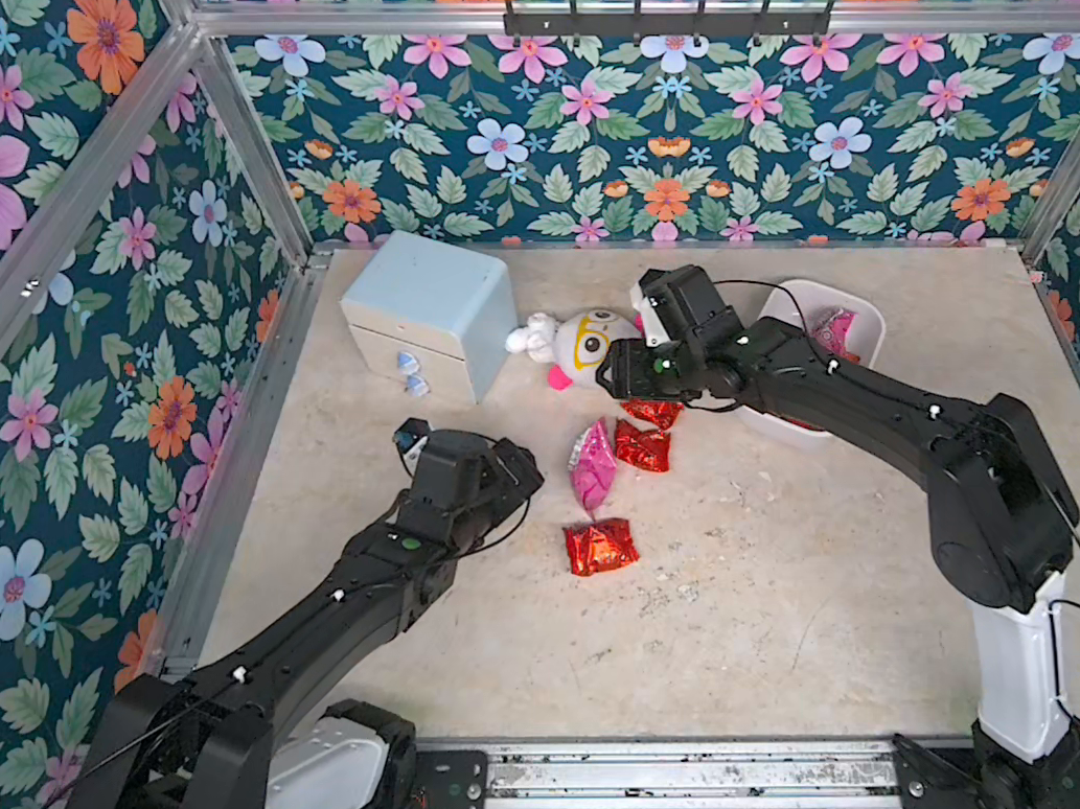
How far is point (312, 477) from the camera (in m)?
0.980
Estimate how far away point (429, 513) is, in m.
0.678
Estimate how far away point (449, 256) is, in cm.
99.1
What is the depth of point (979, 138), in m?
1.109
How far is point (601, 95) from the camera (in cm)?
106.0
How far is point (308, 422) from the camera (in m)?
1.027
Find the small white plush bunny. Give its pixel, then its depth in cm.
(534, 336), 105.7 cm
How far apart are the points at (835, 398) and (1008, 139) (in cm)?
71.4
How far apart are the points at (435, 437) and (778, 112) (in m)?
0.674
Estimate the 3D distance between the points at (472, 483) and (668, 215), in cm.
63.4
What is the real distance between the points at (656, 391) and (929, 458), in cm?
34.5
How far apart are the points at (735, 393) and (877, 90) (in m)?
0.582
